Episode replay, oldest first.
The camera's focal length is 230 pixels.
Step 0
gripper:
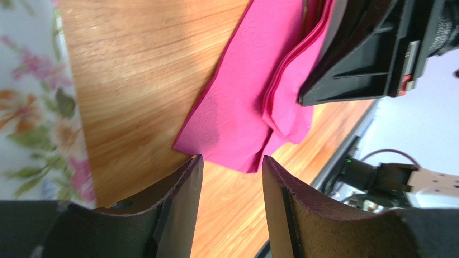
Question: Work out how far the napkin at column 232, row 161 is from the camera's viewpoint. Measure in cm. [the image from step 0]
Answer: 18

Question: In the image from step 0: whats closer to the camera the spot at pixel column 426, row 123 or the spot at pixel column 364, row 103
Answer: spot at pixel column 364, row 103

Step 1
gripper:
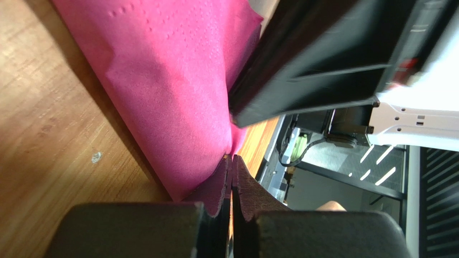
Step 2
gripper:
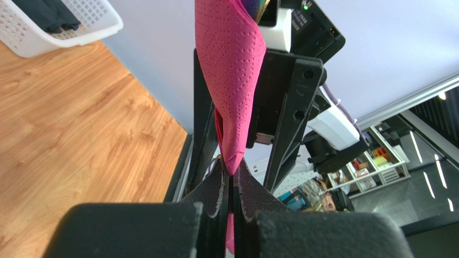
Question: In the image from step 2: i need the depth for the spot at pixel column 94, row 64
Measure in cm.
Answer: 58

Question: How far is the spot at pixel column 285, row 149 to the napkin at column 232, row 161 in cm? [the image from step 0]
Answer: 10

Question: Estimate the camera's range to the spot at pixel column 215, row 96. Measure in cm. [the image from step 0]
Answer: 14

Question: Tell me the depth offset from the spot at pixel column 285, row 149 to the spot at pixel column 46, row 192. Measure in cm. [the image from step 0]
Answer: -18

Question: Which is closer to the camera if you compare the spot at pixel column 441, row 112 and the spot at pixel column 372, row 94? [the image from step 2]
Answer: spot at pixel column 372, row 94

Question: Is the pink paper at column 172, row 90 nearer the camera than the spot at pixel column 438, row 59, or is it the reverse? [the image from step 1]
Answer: pink paper at column 172, row 90

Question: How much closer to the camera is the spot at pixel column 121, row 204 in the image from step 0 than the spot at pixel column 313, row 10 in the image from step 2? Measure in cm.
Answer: 16

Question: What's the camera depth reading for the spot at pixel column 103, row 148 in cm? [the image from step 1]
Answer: 6

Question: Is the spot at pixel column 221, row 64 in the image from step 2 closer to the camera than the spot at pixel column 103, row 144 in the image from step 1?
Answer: No.

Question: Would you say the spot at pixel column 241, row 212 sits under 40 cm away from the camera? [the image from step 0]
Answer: Yes.

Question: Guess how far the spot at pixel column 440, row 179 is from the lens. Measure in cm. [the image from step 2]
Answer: 379

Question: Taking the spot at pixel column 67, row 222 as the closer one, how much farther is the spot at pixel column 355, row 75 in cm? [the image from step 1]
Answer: 9

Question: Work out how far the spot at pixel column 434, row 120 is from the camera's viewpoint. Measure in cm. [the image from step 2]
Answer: 409

